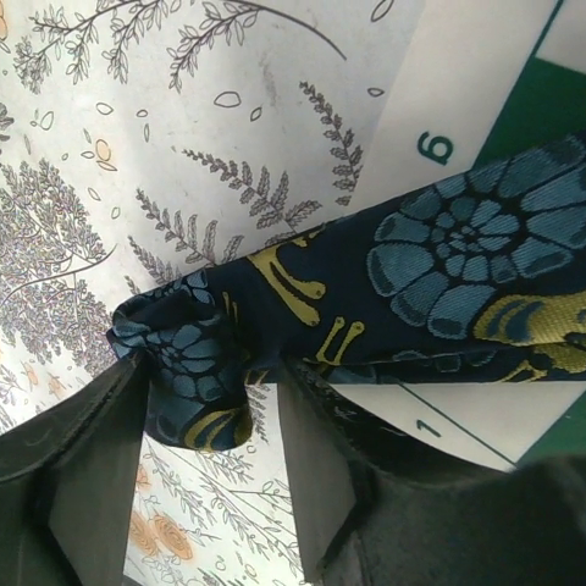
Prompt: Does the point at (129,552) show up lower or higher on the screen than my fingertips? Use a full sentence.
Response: The point at (129,552) is lower in the camera image.

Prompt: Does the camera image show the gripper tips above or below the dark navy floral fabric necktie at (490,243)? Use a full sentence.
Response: The gripper tips appear below the dark navy floral fabric necktie at (490,243) in the camera image.

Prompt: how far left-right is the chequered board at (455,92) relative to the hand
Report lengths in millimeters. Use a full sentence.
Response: The side-to-side move that centers the gripper on the chequered board at (455,92) is 45mm to the right.

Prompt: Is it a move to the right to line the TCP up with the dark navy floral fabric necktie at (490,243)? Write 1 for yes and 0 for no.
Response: 1

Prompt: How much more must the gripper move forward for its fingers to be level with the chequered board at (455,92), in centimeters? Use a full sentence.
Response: Looking down the gripper's axis, the fingertips are behind the chequered board at (455,92) by 0.6cm.

